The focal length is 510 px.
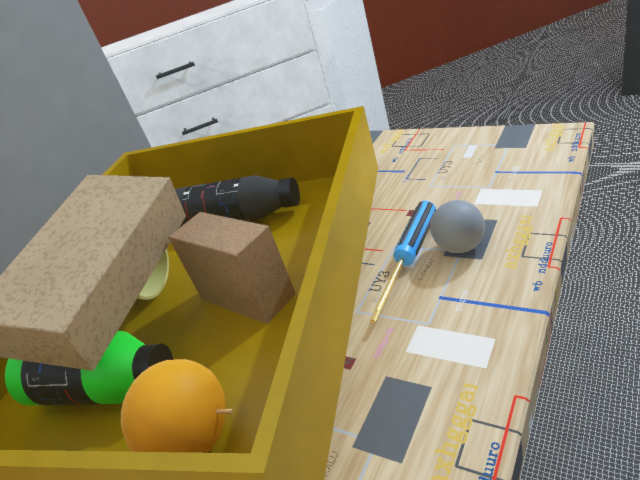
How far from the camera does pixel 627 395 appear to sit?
108.8cm

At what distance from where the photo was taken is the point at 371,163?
53.6 centimetres

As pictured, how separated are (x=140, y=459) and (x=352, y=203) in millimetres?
260

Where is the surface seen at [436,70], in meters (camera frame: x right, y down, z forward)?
(0.681, -0.991, 2.976)

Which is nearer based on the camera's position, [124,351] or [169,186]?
[124,351]

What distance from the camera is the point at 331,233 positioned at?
0.362m

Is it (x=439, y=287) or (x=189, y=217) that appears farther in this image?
(x=189, y=217)

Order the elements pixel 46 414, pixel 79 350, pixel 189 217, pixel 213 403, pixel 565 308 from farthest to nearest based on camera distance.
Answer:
pixel 565 308 → pixel 189 217 → pixel 46 414 → pixel 79 350 → pixel 213 403

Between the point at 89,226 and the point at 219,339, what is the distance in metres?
0.132

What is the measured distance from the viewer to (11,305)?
1.098ft

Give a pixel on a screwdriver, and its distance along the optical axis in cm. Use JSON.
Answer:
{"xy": [408, 245], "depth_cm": 41.6}

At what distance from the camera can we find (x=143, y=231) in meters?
0.387

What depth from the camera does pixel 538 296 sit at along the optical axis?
0.357 metres

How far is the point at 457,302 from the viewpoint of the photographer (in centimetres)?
37.4

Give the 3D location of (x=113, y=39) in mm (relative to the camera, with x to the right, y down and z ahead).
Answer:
(-1005, -976, 2478)

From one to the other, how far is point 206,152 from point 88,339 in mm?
305

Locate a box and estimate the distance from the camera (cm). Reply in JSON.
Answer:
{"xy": [86, 270], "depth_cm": 34.9}

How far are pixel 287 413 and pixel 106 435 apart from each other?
0.180 metres

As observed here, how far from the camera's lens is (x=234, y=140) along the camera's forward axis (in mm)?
573
